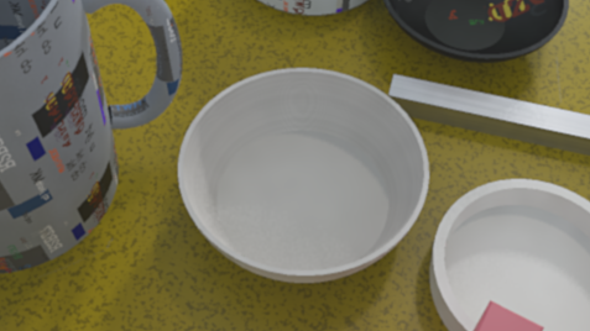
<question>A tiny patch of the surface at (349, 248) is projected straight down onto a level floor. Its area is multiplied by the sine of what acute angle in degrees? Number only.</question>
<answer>90</answer>
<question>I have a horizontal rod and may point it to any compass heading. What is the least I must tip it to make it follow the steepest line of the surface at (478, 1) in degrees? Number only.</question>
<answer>2</answer>
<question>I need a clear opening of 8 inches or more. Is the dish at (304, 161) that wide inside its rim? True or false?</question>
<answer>false</answer>
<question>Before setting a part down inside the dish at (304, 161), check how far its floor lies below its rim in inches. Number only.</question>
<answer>1</answer>
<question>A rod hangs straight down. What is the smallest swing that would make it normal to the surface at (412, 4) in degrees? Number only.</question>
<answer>34</answer>
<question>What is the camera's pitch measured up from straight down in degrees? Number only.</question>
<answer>34</answer>
